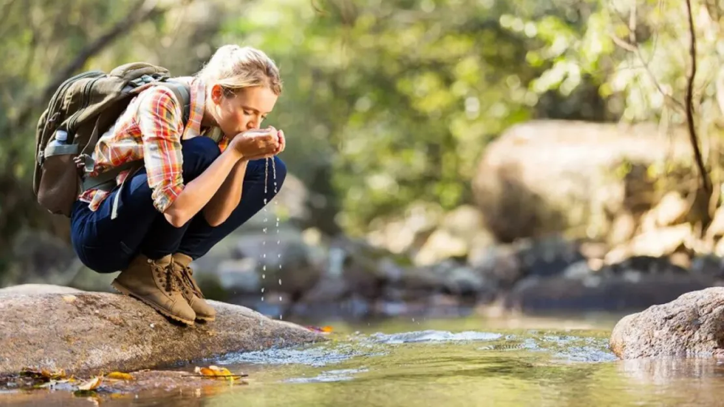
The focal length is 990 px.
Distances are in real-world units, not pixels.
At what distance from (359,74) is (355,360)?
49.5ft

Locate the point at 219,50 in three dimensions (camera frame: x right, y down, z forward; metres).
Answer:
(-0.53, -0.57, 3.72)

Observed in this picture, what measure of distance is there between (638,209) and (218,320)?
10354 mm

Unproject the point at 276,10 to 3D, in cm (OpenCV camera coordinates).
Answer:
(-160, -362, 1859)

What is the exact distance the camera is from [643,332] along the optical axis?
3.90m

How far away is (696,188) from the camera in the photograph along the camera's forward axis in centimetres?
1224

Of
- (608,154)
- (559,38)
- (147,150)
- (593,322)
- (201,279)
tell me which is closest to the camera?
(147,150)

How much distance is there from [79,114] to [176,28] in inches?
290

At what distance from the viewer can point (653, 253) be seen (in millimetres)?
12227

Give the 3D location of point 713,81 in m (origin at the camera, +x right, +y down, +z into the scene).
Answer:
(3.46, -1.21, 9.76)

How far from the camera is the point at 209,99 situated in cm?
367

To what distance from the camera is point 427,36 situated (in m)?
18.2

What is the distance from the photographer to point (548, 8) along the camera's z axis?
42.3 ft

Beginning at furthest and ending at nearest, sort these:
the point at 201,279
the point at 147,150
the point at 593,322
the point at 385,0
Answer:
the point at 385,0, the point at 201,279, the point at 593,322, the point at 147,150

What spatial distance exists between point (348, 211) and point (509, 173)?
32.5 ft

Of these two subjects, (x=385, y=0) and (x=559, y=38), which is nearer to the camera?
(x=559, y=38)

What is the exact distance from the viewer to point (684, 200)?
12.6m

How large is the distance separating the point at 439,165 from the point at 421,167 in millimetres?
563

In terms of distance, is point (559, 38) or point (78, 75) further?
point (559, 38)

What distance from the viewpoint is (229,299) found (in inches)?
449

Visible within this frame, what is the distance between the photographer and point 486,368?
354cm

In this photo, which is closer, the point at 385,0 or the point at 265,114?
the point at 265,114

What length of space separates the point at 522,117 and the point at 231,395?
56.1 feet
